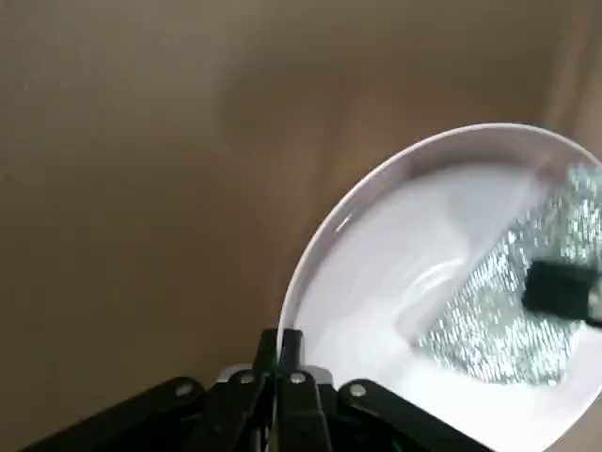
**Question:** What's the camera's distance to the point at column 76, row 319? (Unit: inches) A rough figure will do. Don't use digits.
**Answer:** six inches

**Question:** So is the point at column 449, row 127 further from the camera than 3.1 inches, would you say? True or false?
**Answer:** true

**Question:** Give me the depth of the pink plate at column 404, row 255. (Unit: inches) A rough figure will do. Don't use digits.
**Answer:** six inches

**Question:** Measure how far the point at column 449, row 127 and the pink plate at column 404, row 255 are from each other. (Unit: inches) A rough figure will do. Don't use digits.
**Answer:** two inches

